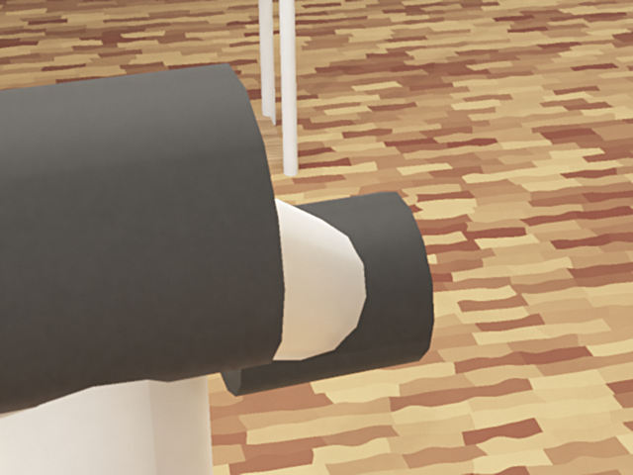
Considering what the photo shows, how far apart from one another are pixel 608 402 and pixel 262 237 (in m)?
0.888

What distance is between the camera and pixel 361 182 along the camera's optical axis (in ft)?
5.146

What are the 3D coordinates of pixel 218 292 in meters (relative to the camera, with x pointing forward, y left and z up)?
(0.326, 0.026, -0.015)

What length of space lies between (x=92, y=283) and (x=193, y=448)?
0.082m

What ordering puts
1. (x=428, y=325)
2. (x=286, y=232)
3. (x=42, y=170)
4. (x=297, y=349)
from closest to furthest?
1. (x=42, y=170)
2. (x=286, y=232)
3. (x=297, y=349)
4. (x=428, y=325)

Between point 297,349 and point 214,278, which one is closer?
point 214,278

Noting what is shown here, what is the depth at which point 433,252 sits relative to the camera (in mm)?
1406

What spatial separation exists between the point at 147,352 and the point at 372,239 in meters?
0.278

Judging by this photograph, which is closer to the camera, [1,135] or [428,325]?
[1,135]

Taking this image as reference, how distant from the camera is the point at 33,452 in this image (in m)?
0.356

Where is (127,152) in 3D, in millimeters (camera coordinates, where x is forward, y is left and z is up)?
(321, 50, 22)

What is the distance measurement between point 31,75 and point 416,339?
56.16 inches

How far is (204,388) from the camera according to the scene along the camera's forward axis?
1.243 feet

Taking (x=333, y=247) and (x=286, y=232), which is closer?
(x=286, y=232)

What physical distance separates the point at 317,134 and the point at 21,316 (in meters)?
1.404

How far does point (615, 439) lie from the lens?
1102mm

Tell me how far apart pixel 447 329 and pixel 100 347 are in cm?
96.2

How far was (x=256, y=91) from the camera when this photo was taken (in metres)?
1.845

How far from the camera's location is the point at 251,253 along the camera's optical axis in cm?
32.6

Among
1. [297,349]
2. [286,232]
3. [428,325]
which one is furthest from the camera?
[428,325]

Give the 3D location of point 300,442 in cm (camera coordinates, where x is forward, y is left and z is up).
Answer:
(110.3, 1.5, -18.5)

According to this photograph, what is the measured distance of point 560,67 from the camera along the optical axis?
1.920 metres

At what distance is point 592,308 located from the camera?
4.257 ft
